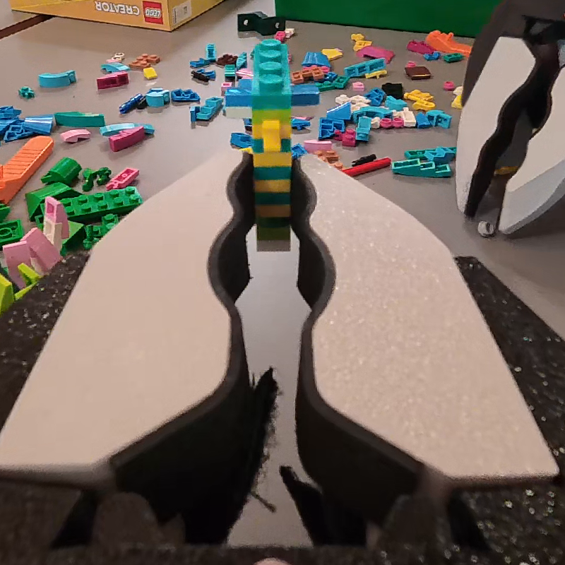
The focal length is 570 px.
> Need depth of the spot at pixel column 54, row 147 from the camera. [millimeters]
337 mm
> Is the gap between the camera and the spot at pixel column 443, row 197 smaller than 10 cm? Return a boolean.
False
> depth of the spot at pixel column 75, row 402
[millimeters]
73 mm
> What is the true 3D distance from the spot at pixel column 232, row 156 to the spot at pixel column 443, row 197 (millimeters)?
213 mm
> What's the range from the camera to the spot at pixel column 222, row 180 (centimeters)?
11.2 cm
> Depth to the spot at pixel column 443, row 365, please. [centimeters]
7.9 cm
